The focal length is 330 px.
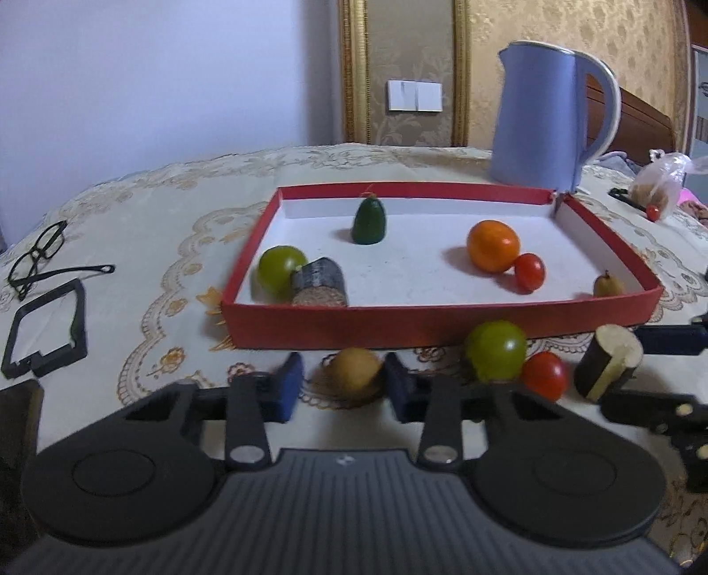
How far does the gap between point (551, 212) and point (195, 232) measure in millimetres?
396

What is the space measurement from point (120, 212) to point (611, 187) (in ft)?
2.895

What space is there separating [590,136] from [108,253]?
1643mm

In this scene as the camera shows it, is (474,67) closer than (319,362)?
No

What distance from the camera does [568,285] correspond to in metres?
0.225

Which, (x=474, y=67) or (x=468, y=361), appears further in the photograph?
(x=474, y=67)

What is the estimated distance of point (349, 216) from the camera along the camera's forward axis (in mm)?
327

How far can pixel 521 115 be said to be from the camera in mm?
378

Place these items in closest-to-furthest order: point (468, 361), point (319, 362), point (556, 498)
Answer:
1. point (556, 498)
2. point (468, 361)
3. point (319, 362)

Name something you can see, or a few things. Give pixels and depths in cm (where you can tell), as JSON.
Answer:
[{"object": "dark cane stub", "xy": [319, 282], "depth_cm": 17.9}, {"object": "red tomato", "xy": [529, 271], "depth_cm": 21.2}, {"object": "red box lid", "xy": [443, 325], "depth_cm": 16.8}, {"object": "green tomato", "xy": [280, 270], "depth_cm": 20.7}, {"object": "small brown fruit", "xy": [609, 285], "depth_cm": 18.6}, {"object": "plastic bag", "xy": [659, 181]}]

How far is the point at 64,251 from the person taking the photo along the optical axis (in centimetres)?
31.1

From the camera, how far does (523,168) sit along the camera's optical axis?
409mm

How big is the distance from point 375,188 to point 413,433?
0.797 ft

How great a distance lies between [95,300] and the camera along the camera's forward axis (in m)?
0.226

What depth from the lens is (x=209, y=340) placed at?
188 mm

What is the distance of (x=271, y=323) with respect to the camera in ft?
0.560

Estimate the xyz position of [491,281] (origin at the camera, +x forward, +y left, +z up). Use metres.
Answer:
(0.234, -0.112, -0.001)

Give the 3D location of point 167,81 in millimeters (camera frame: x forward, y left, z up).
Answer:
(685, 485, 543)
